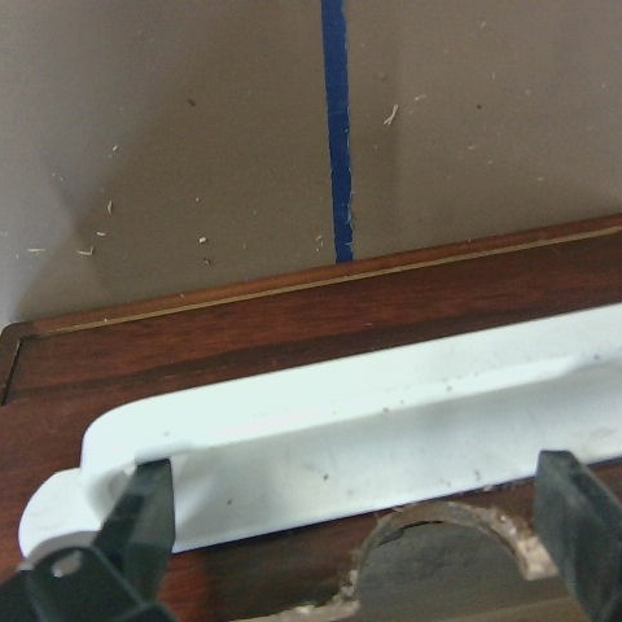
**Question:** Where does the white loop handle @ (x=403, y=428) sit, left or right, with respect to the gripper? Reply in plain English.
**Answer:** Looks like right.

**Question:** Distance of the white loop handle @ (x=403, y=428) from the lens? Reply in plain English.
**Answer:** Approximately 17 cm.

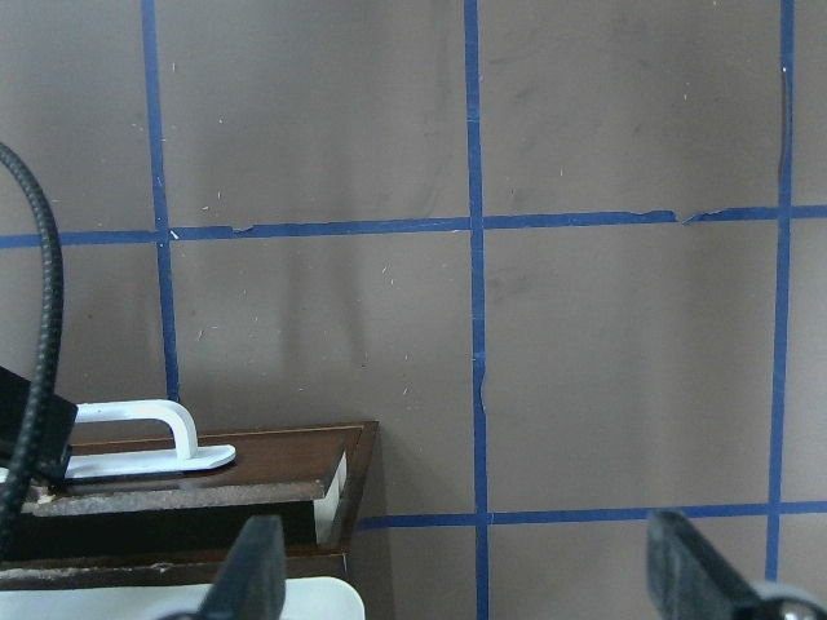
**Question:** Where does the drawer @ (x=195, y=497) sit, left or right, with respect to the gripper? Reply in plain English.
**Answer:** Looks like left.

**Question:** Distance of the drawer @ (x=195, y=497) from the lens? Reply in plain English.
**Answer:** Approximately 31 cm.

